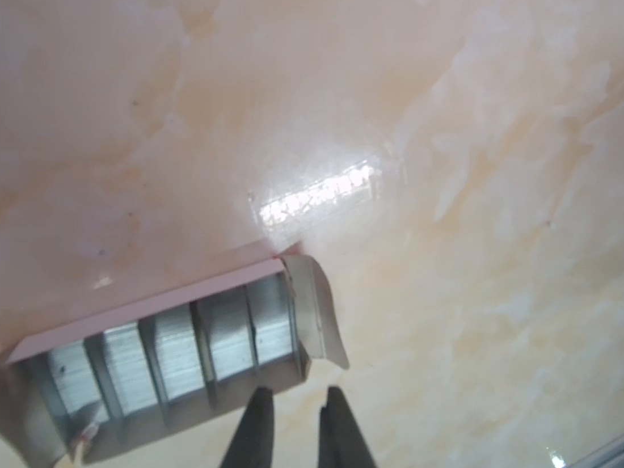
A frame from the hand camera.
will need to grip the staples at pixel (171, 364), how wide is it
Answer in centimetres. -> My estimate is 1.1 cm.
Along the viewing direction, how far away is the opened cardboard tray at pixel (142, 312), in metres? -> Estimated at 0.101 m.
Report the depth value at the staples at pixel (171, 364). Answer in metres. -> I'd estimate 0.109 m.
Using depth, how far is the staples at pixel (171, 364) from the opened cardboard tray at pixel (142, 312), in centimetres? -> Around 1.9 cm.
